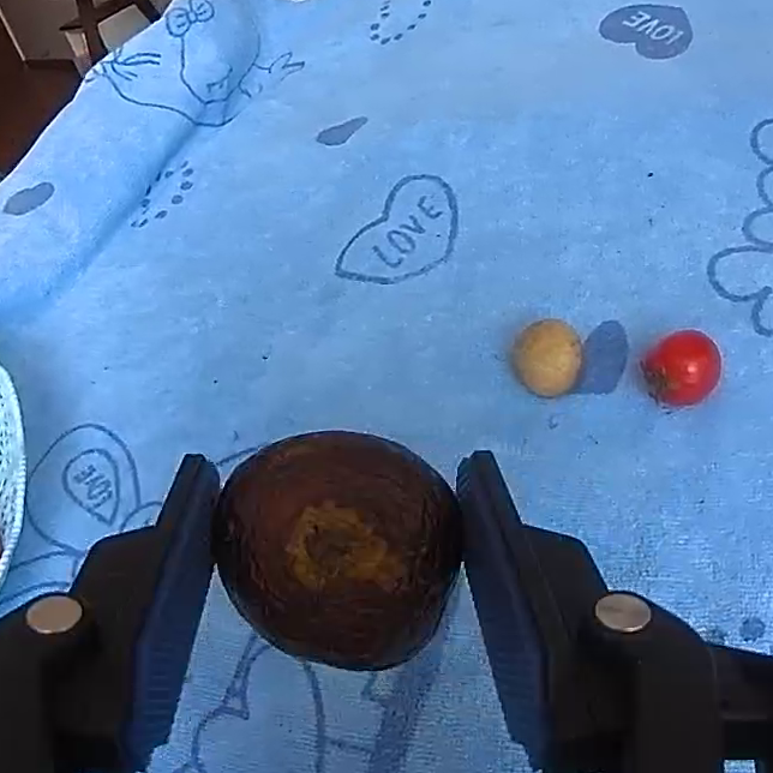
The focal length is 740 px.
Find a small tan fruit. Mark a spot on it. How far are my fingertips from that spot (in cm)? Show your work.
Where the fingertips would meet: at (344, 488), depth ≈ 12.9 cm
Small tan fruit: at (545, 358), depth ≈ 25.4 cm
Ahead = object depth − fingertip depth = 25.4 − 12.9 = 12.5 cm
Right of the fingertips ≈ 7.2 cm
Down from the fingertips ≈ -1.0 cm
Straight-line distance = √(ahead² + right² + down²) = √(12.5² + 7.2² + (-1.0)²) = 14.5 cm
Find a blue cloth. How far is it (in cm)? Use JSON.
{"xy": [586, 163], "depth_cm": 35.5}
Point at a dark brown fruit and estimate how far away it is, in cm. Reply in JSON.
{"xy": [337, 546], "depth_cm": 10.5}
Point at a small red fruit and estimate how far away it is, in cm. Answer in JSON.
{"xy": [683, 366], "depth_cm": 22.7}
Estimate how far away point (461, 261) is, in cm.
33.5
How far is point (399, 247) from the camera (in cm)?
35.6
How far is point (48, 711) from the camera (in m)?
0.062
